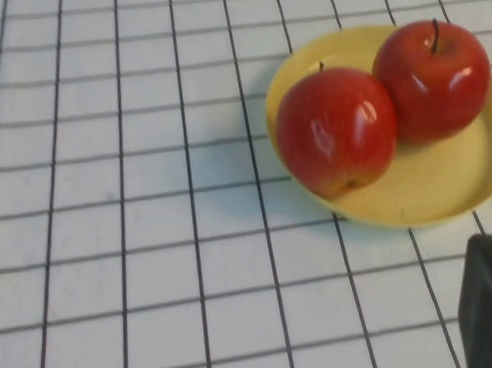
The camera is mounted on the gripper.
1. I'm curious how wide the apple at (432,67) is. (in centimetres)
6.8 cm
